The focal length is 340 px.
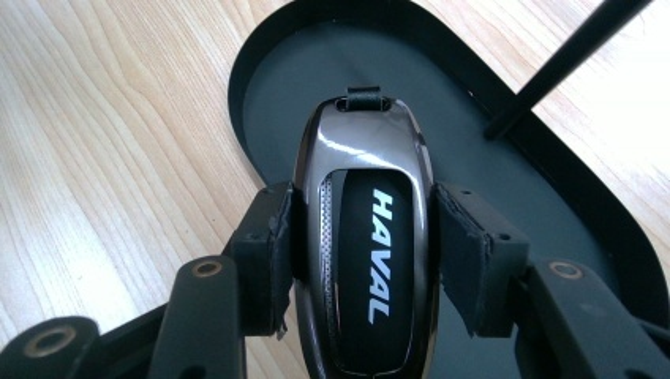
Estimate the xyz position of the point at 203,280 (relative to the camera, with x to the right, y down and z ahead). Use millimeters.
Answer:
(-24, 16, 61)

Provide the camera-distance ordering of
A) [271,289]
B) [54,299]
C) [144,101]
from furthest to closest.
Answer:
[144,101], [54,299], [271,289]

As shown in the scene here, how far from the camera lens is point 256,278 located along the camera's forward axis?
0.067 metres

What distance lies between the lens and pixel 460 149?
0.230 metres

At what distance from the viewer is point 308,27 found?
10.09 inches

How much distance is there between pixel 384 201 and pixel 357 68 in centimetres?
18.9

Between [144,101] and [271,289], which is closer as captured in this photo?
[271,289]

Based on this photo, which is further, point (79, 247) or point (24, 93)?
point (24, 93)

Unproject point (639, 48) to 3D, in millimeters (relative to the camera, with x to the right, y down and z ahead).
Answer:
(220, -102, 247)

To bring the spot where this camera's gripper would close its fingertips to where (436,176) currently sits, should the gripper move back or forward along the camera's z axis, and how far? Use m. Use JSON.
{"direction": "forward", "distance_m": 0.113}

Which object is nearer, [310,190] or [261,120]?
[310,190]

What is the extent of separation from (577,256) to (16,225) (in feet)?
1.178

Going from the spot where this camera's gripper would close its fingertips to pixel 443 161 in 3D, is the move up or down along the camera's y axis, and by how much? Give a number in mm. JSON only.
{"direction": "up", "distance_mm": 25}

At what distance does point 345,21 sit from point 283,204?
0.218m

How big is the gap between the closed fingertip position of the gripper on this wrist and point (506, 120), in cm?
14.4

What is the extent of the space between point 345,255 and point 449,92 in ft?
0.639

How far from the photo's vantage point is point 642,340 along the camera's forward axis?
0.158 feet

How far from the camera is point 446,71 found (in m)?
0.243

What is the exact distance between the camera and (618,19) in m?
0.125

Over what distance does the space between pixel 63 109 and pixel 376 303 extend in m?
0.275

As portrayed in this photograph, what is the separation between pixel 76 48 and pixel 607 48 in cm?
39.3

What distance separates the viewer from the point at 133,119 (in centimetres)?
24.1

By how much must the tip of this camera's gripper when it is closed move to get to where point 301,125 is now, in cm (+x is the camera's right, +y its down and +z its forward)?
(-3.2, -5.0, 12.5)

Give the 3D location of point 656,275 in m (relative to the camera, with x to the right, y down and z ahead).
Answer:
(0.173, 0.046, 0.183)

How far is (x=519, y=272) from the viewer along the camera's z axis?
0.067m

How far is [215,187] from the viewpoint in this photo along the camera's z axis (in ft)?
0.746

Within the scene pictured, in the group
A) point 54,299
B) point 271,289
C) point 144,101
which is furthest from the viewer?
point 144,101
